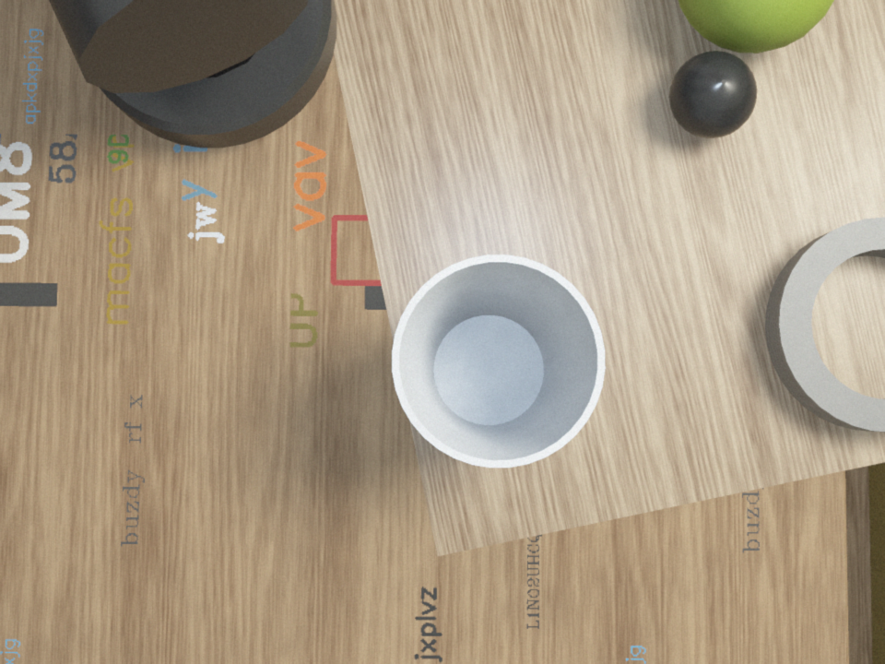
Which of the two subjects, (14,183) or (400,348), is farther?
(14,183)

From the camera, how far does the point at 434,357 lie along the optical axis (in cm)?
55.4

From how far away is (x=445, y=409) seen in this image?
0.542 metres

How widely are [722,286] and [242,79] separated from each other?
27.0 centimetres

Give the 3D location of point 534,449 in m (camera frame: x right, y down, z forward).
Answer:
(0.039, 0.050, 0.458)

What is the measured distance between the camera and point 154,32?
42.2 cm

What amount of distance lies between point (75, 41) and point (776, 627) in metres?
0.433

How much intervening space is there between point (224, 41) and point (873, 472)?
120.6 centimetres

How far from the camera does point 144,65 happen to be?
17.53 inches

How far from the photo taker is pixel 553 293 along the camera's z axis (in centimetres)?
47.3

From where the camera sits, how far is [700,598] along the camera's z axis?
1.808 ft

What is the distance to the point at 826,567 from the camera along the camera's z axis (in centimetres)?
55.2

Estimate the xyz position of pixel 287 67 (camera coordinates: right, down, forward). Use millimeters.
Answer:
(-78, -133, 537)

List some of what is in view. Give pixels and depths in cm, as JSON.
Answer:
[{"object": "cup", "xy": [498, 361], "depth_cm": 55.6}]

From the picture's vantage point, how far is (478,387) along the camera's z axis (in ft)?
1.822

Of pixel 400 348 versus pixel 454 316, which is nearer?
pixel 400 348

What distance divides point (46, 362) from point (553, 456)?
27.1 centimetres
